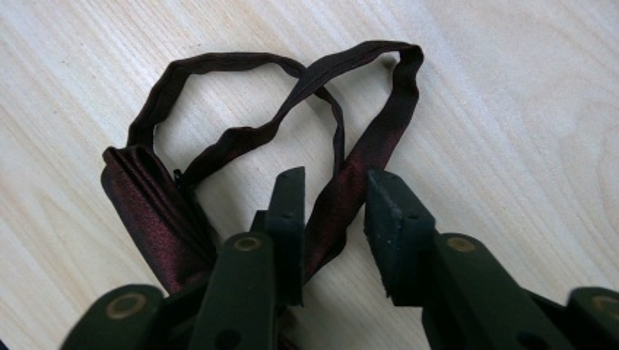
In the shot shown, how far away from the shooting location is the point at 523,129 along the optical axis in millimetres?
117

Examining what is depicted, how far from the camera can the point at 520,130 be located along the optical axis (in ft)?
0.39

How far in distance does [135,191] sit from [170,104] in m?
0.04

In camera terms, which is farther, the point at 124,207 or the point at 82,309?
the point at 82,309

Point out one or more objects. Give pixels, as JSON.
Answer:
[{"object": "dark red bow tie", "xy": [175, 219]}]

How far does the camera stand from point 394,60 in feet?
0.39

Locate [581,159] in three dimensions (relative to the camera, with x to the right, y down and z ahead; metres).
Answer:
(0.101, -0.006, 0.116)

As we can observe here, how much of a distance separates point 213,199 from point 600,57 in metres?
0.15

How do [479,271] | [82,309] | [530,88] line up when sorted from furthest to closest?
[82,309] > [530,88] > [479,271]

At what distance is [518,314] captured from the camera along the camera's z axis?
0.164ft

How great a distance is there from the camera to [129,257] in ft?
0.45

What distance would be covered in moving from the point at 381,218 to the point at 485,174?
61 millimetres

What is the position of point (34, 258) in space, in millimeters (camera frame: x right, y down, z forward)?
(-125, 38, 143)

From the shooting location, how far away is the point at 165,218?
0.338 feet

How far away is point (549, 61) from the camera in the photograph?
4.49 inches

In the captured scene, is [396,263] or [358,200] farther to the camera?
[358,200]

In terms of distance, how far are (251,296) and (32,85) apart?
0.484ft

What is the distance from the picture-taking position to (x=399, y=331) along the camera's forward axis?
0.13 metres
